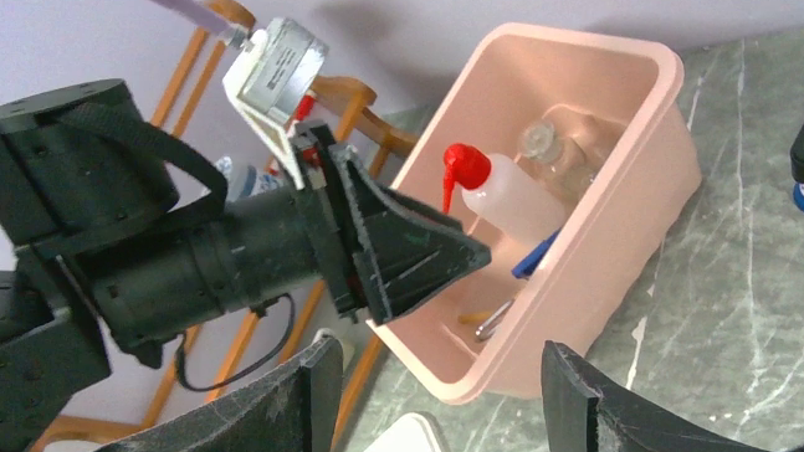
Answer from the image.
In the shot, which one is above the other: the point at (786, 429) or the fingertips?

the fingertips

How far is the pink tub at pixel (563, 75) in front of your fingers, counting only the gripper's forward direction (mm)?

375mm

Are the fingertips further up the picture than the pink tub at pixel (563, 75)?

no

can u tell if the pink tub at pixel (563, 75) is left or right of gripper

right

